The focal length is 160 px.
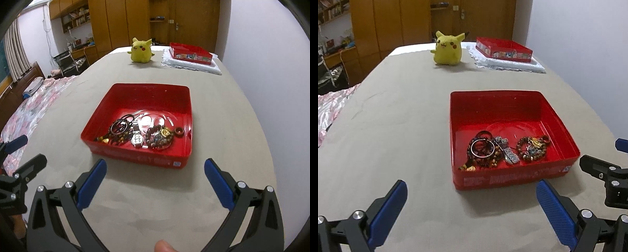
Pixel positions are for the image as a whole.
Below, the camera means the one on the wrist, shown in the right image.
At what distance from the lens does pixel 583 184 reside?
28.2 cm

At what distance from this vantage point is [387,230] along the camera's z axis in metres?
0.069

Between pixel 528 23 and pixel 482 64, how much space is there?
5.864ft

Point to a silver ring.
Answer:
(482, 147)

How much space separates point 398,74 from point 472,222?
2.113ft

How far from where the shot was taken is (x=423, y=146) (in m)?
0.346

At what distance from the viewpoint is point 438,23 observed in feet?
6.286

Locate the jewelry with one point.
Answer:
[506, 149]

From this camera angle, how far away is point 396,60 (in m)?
0.777

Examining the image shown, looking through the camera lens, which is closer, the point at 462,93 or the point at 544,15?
the point at 462,93

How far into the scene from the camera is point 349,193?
238 millimetres

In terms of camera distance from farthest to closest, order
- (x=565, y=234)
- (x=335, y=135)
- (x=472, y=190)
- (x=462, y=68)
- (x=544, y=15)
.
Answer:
1. (x=544, y=15)
2. (x=462, y=68)
3. (x=335, y=135)
4. (x=472, y=190)
5. (x=565, y=234)

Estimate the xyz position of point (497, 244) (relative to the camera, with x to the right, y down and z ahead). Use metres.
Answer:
(0.040, 0.187, 0.202)

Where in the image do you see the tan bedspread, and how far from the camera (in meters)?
(393,126), 0.387 meters

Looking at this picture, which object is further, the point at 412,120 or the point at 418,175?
the point at 412,120

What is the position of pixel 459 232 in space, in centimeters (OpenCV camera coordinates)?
(-2.2, 17.1, 21.6)

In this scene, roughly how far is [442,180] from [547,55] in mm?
1833

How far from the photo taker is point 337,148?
12.56 inches

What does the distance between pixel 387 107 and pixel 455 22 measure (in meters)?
2.349

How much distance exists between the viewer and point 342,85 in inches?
68.76
